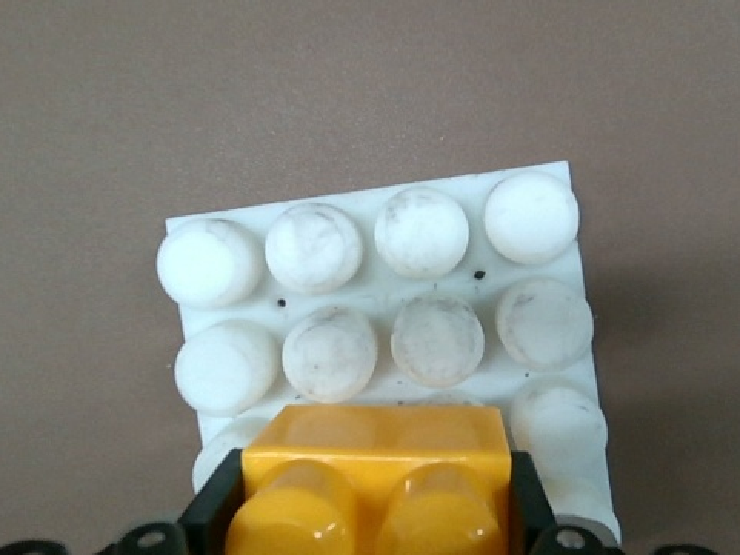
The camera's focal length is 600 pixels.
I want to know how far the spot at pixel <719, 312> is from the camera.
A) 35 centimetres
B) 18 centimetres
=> B) 18 centimetres
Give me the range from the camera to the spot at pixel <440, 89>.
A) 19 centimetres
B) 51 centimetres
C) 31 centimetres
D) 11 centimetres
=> A) 19 centimetres
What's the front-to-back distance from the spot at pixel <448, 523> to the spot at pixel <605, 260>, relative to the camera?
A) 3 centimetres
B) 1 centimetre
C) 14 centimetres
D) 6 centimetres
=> D) 6 centimetres
